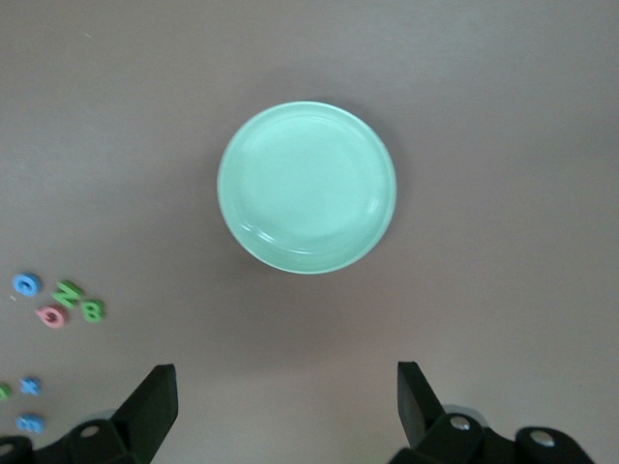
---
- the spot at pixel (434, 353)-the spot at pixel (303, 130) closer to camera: The spot at pixel (303, 130).
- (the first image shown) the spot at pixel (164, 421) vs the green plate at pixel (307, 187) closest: The spot at pixel (164, 421).
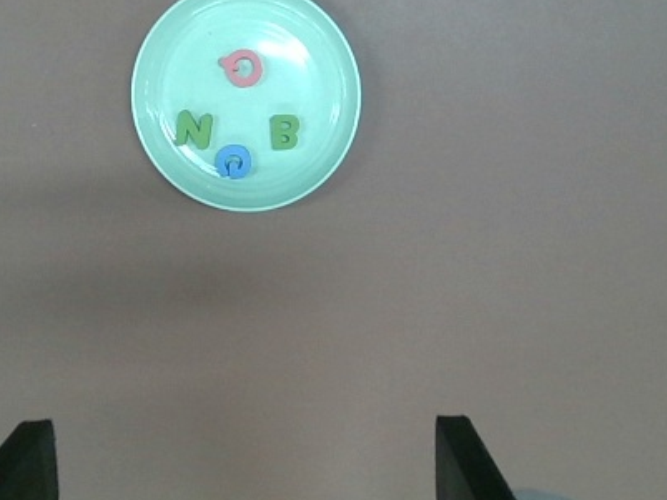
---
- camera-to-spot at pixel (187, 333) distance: 623 millimetres.
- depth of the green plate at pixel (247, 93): 562 millimetres.
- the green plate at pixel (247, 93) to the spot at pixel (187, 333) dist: 237 millimetres.
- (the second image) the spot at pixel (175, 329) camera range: 622 millimetres.
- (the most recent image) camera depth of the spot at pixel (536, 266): 620 millimetres.
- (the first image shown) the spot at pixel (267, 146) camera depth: 426 millimetres.
